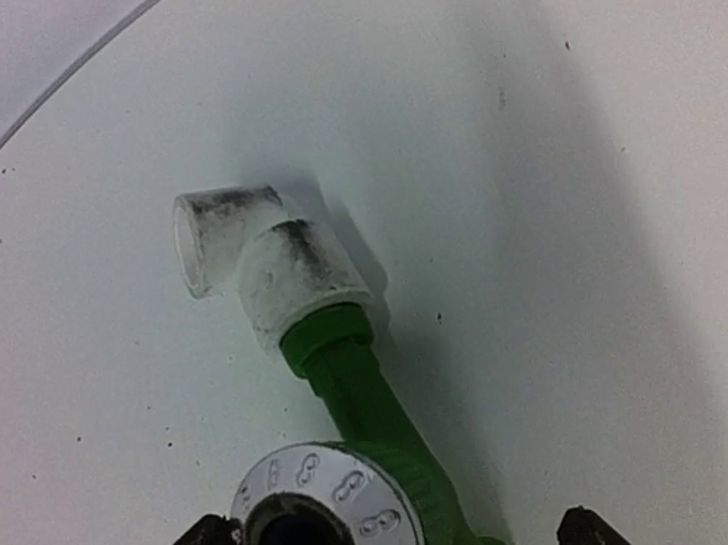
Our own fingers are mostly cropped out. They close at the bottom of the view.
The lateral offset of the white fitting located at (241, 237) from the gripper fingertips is 6 centimeters to the left.
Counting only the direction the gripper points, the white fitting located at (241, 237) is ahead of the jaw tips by 10 centimeters.
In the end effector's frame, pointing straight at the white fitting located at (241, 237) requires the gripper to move up.
